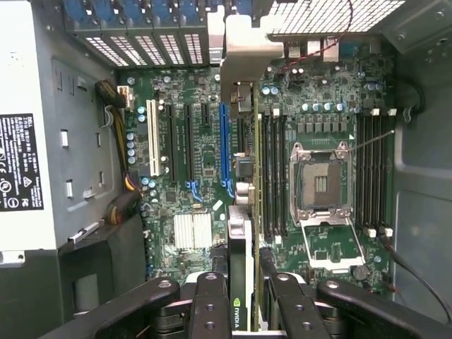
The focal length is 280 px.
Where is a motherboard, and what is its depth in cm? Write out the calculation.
Position in the image: (327, 109)
Edge pixels: (128, 163), (391, 167)
Size in the image = √((391 − 128)² + (167 − 163)²) = 263 px
Actual size ≈ 31.6 cm
Distance = focal length × actual size ÷ size in the image = 280 × 31.6 ÷ 263 = 33.6 cm
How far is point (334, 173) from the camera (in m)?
0.336
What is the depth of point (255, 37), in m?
0.109
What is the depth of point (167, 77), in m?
0.319
